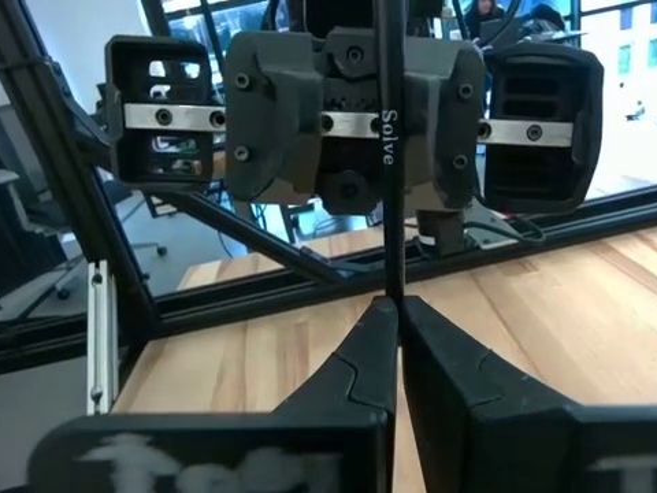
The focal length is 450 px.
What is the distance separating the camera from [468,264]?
0.503 m

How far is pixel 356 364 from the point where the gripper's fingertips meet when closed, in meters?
0.040

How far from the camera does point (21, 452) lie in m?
0.401

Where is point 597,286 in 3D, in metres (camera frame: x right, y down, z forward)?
(0.266, 0.040, 0.420)

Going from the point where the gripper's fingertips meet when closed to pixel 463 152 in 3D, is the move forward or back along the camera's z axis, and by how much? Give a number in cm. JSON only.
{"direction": "forward", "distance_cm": 4.5}

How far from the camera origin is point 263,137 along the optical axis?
152 mm

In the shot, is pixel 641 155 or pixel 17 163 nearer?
pixel 17 163

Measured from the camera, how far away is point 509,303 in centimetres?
42.9

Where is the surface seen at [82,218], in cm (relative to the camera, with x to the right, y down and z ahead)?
(-24.0, -2.8, 45.6)

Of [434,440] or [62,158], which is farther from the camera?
[62,158]

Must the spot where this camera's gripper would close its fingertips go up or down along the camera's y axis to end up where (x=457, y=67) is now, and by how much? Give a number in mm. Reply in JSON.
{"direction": "up", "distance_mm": 78}

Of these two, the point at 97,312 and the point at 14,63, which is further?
the point at 97,312

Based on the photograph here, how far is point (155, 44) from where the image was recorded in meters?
0.163

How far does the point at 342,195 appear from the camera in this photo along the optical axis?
175 millimetres

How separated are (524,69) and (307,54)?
85 mm

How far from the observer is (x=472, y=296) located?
45.6cm

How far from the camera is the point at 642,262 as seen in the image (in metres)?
0.437

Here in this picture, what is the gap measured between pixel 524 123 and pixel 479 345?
11.9 centimetres

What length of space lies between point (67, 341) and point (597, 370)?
0.541 metres

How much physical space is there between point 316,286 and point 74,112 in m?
0.291

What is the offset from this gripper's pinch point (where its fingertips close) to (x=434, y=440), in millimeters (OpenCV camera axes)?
(-1, 16, -32)

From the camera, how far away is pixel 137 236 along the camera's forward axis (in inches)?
134.57

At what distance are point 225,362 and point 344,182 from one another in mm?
329

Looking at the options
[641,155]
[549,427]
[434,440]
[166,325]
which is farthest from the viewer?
[641,155]

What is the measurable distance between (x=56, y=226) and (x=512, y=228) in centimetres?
277.8

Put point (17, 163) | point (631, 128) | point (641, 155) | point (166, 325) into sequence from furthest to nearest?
point (631, 128) > point (641, 155) > point (17, 163) > point (166, 325)

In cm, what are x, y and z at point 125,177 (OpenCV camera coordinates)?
(-7.9, -2.7, 18.0)
